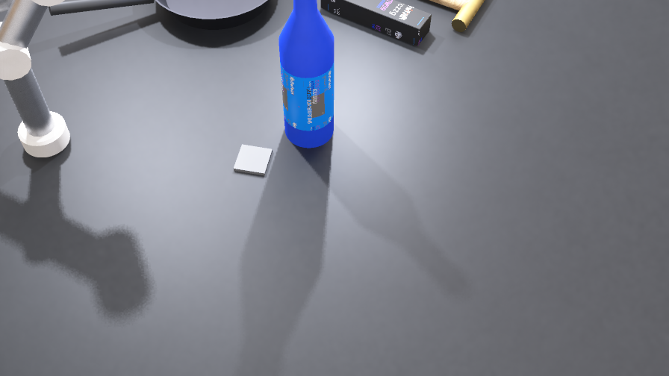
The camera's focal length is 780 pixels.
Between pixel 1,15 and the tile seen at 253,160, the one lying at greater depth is pixel 1,15.
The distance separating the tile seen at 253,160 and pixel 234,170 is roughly 0.033 m.
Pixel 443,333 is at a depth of 1.010 m.
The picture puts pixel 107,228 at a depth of 1.105 m.
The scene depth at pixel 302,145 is 1.192 m.
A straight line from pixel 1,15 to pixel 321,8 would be 0.563 m long.
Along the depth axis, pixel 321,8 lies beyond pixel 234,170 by 0.221 m.
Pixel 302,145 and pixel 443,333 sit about 0.365 m from each other.
